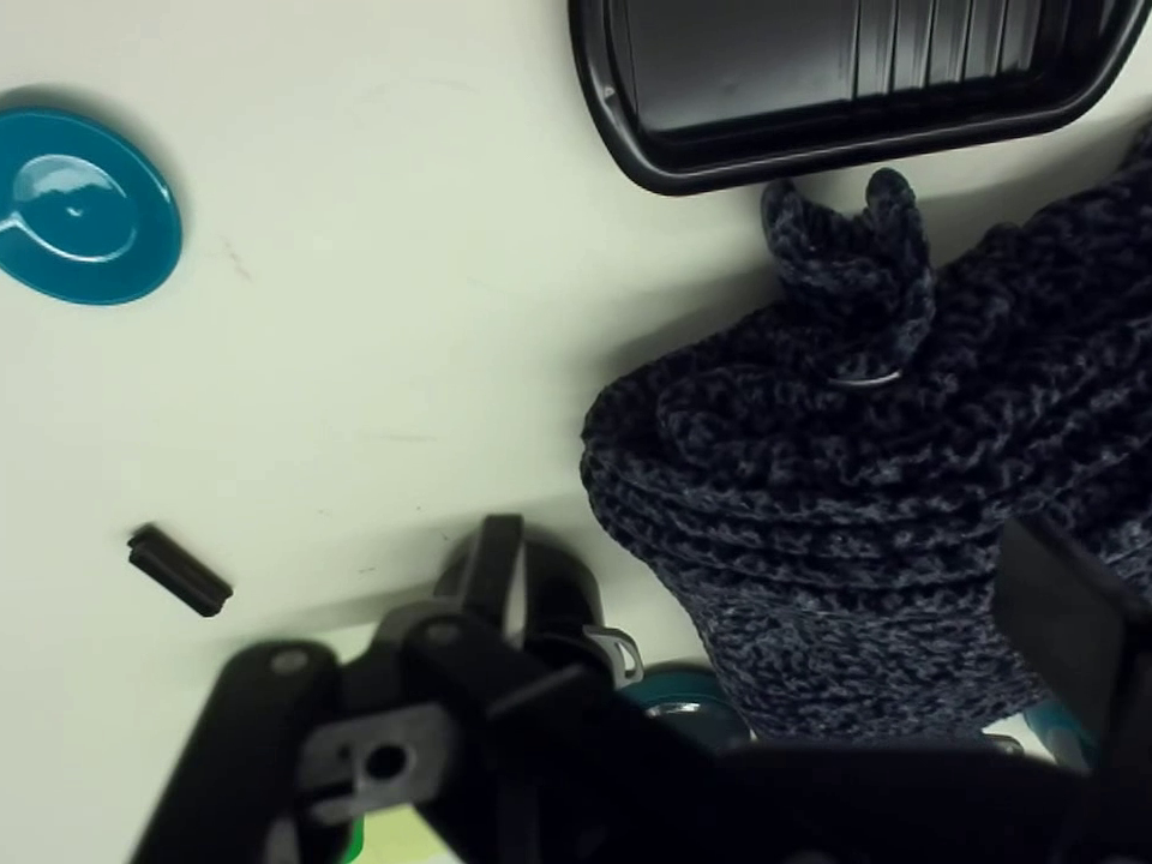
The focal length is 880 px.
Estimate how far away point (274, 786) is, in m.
0.088
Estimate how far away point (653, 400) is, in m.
0.460
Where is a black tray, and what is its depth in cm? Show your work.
Position in the image: (736, 70)
Endpoints: (585, 98), (1099, 98)
Span in the image = 1099 - 585 = 514 px
True span ≈ 23.9 cm
Distance = focal length × true span / span in the image = 880 × 23.9 / 514 = 40.9 cm
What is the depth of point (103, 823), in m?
0.702
